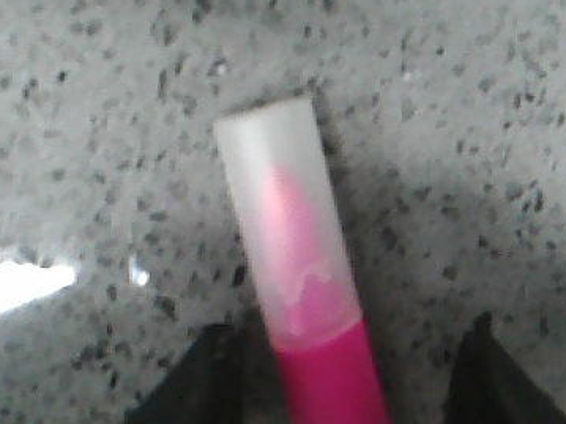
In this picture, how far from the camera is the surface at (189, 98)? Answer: approx. 12.1 centimeters
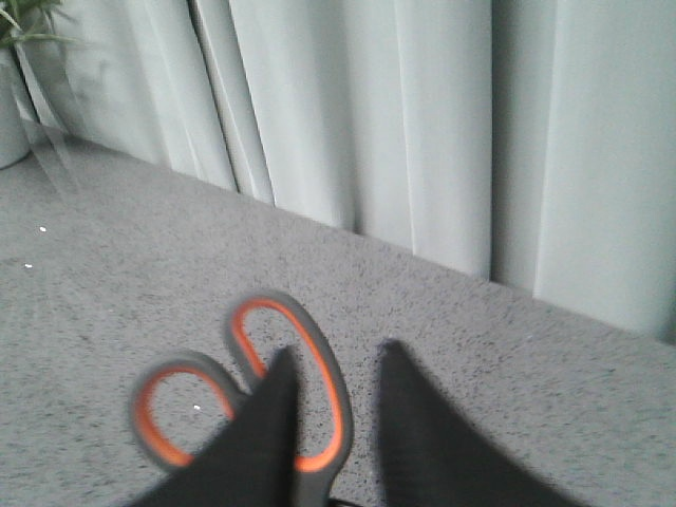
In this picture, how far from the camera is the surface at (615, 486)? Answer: approx. 6.2 centimeters
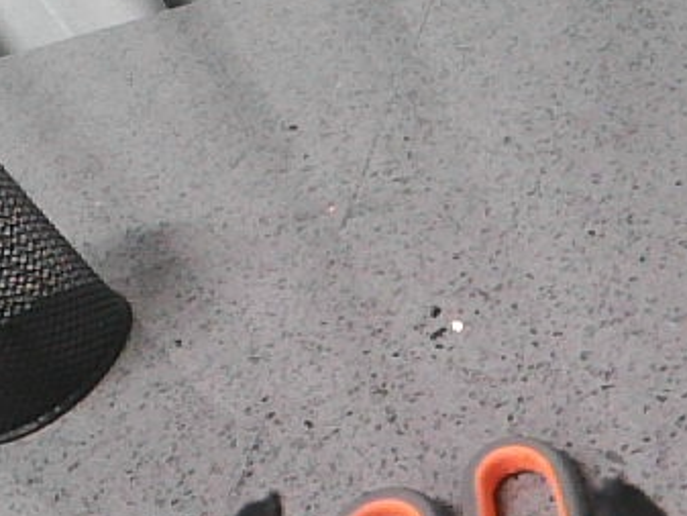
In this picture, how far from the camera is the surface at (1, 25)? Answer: approx. 75.4 centimeters
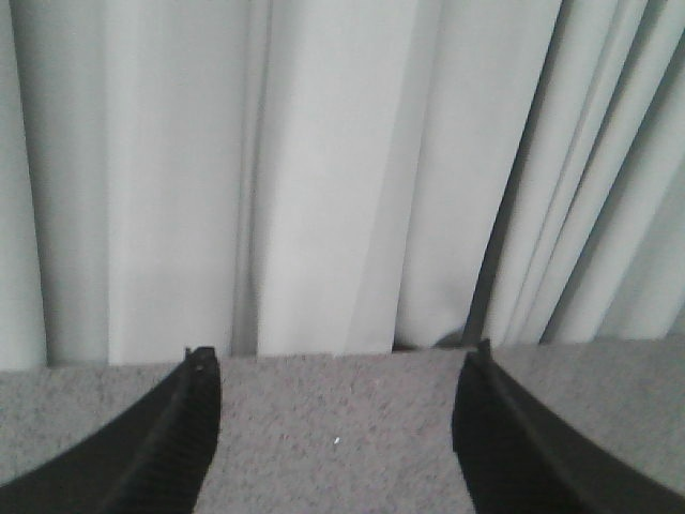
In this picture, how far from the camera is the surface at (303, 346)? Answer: approx. 45.6 centimeters
